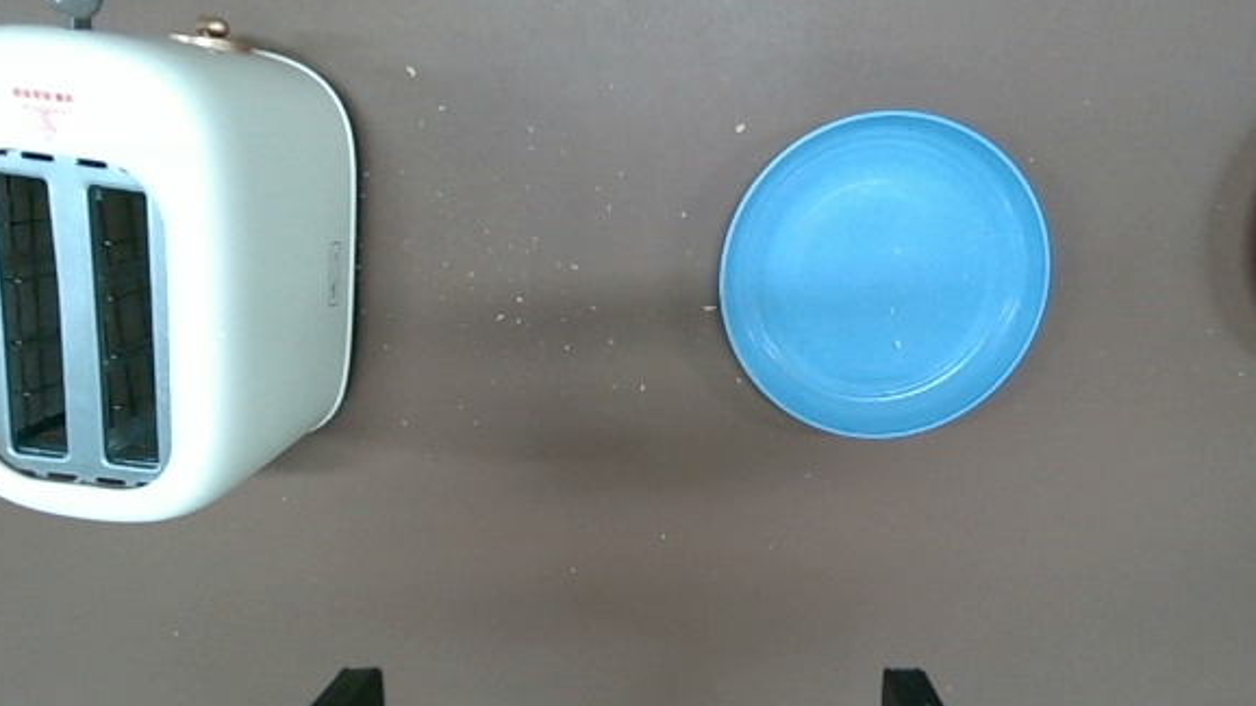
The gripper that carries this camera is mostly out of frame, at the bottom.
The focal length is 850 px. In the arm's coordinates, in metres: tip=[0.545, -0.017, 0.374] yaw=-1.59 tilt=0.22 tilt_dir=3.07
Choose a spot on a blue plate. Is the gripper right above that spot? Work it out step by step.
Blue plate: at (887, 248)
Spot straight below the gripper: (679, 284)
Error right in the image: about 0.130 m
Error up in the image: about 0.020 m
Image right, in the arm's axes = (cos(yaw), sin(yaw)) = (cos(-1.59), sin(-1.59)) = (-0.019, -1.000)
Image up, in the arm's axes = (-sin(yaw), cos(yaw)) = (1.000, -0.019)
Move = error right * image right + error up * image up = 0.130 * (-0.019, -1.000) + 0.020 * (1.000, -0.019) = (0.018, -0.130) m
Goal = tip + move = (0.545, -0.017) + (0.018, -0.130) = (0.563, -0.147) m
Distance to move = sqrt(0.018^2 + (-0.130)^2) = 0.131 m
Lined up (within 0.02 m)? 0.131 >= 0.02, so no
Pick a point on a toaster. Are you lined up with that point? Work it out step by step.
Toaster: at (172, 183)
Spot straight below the gripper: (679, 284)
Error right in the image: about -0.209 m
Error up in the image: about 0.081 m
Image right, in the arm's axes = (cos(yaw), sin(yaw)) = (cos(-1.59), sin(-1.59)) = (-0.019, -1.000)
Image up, in the arm's axes = (-sin(yaw), cos(yaw)) = (1.000, -0.019)
Move = error right * image right + error up * image up = -0.209 * (-0.019, -1.000) + 0.081 * (1.000, -0.019) = (0.085, 0.207) m
Goal = tip + move = (0.545, -0.017) + (0.085, 0.207) = (0.630, 0.190) m
Distance to move = sqrt(0.085^2 + 0.207^2) = 0.224 m
Lined up (within 0.02 m)? 0.224 >= 0.02, so no
